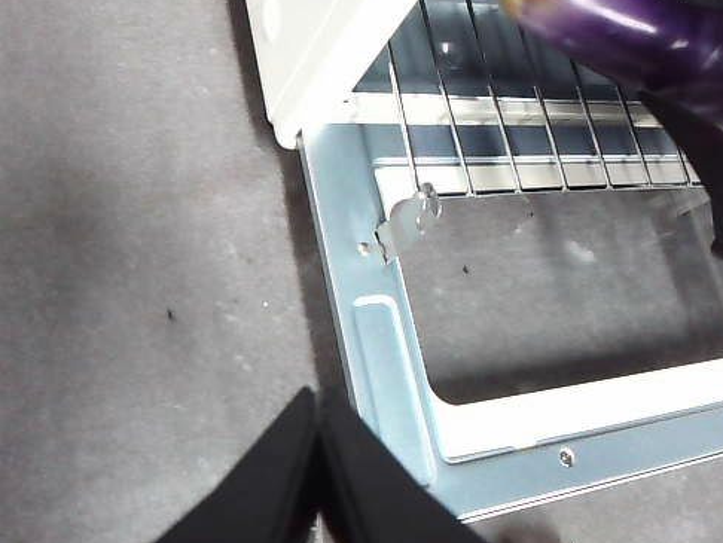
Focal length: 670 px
how far to strafe and how far to raise or lower to aim at the eggplant at 665,24 0.132m to the right, 0.058m up
How far does the hand have to reach forward to get level with the eggplant at 665,24? 0.169m
